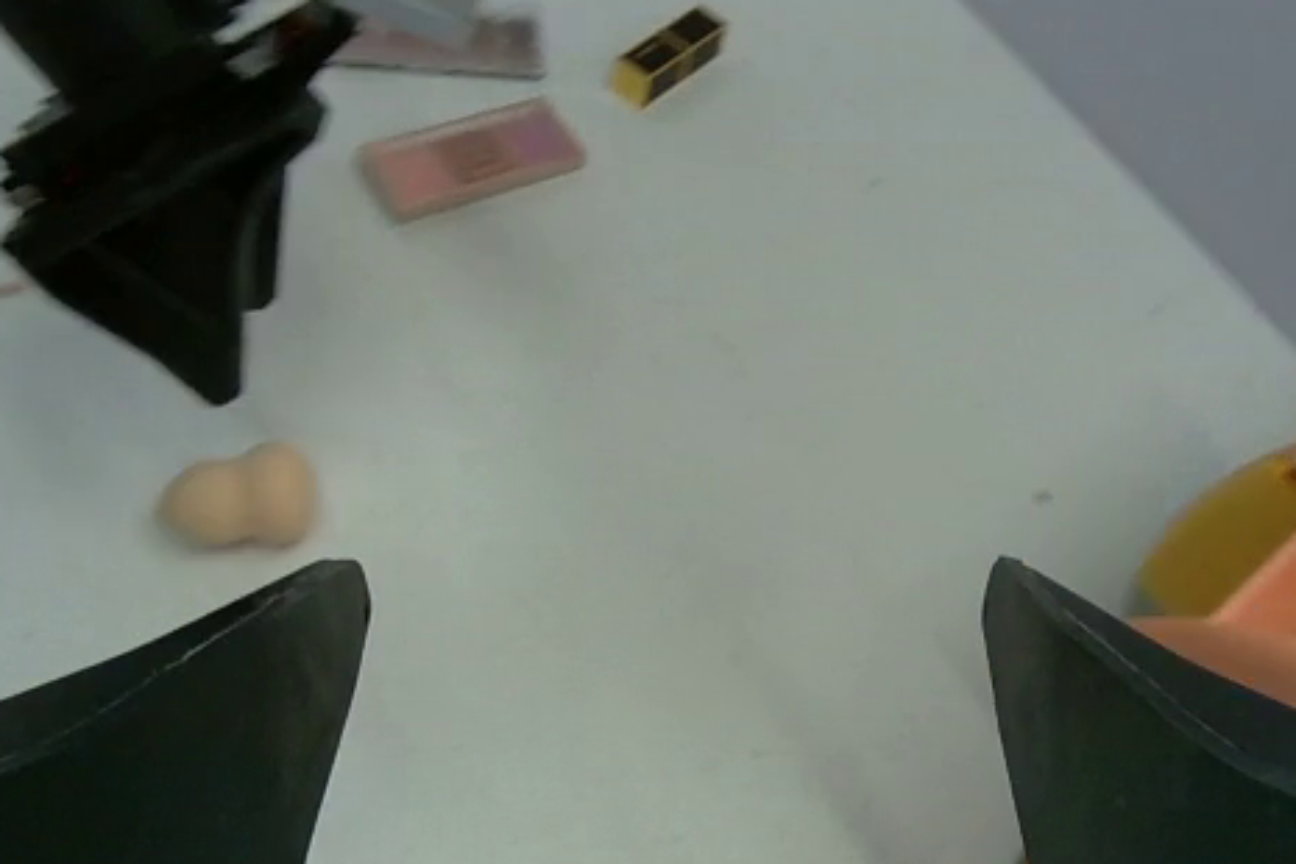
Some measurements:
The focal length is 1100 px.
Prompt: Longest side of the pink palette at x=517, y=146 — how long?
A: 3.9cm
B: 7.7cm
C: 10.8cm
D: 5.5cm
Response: C

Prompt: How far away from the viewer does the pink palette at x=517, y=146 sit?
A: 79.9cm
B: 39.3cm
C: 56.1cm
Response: C

